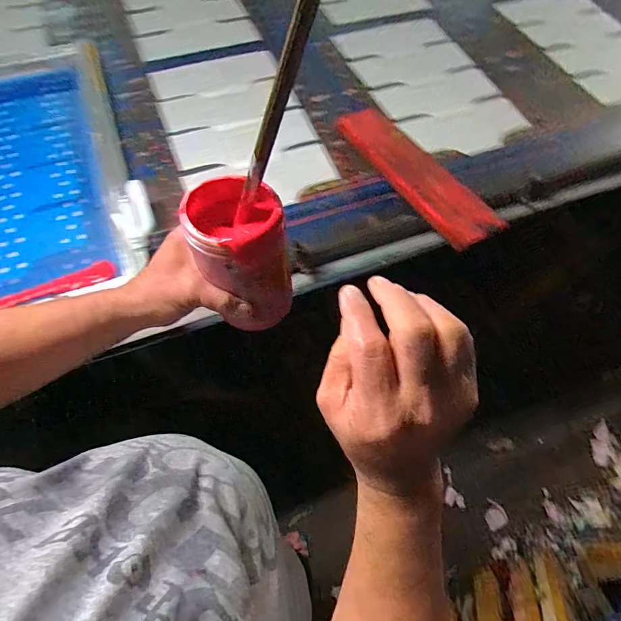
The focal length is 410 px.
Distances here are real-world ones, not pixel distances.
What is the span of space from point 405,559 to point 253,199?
0.33 meters

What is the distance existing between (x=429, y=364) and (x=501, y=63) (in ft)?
3.55

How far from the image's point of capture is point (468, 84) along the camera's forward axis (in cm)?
93.4

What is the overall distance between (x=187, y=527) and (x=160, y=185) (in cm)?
62.5

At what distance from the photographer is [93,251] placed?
695 mm

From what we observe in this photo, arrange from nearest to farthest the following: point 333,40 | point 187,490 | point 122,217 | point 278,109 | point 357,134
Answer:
point 278,109 → point 187,490 → point 122,217 → point 357,134 → point 333,40

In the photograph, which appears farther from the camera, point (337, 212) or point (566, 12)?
point (566, 12)

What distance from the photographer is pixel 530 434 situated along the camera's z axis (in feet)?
4.92

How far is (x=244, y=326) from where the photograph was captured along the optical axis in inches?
18.51

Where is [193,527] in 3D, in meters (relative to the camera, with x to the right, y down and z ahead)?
(-0.102, 0.189, 0.355)

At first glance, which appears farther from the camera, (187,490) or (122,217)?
(122,217)

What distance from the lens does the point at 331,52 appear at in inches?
38.22

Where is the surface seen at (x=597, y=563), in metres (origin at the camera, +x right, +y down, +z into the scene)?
(0.749, 0.661, 1.065)

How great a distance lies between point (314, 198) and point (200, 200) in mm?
410

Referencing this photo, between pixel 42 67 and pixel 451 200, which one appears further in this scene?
pixel 42 67

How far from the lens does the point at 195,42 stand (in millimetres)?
1052

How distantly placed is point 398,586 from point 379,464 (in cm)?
8.2

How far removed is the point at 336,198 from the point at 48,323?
53.7 cm

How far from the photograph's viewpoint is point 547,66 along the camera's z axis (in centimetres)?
101.9

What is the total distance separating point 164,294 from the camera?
40.3 cm

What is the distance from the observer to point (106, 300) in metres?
0.41

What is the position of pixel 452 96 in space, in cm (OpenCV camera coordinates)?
(32.0, -48.1, 91.8)

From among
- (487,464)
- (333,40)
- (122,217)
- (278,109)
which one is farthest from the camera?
(487,464)
